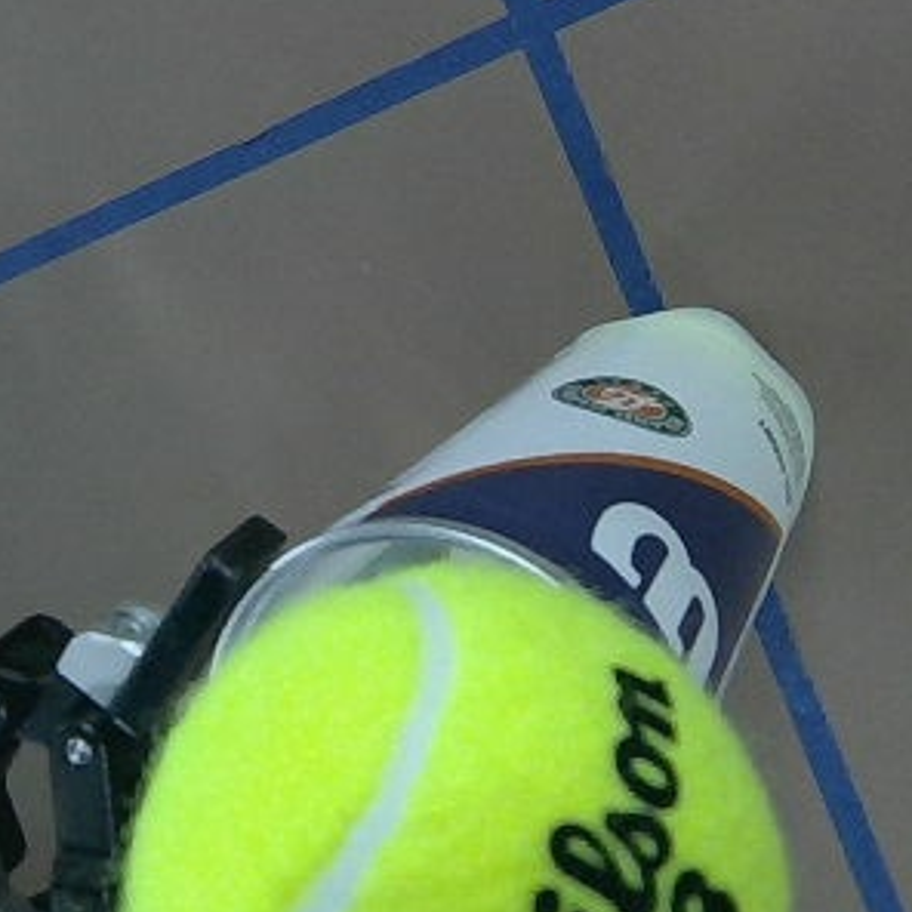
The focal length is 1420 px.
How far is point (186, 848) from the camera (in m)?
0.13
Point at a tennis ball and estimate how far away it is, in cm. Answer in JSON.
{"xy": [451, 824], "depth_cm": 11.8}
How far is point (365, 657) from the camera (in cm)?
13.3
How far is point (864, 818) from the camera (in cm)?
41.0
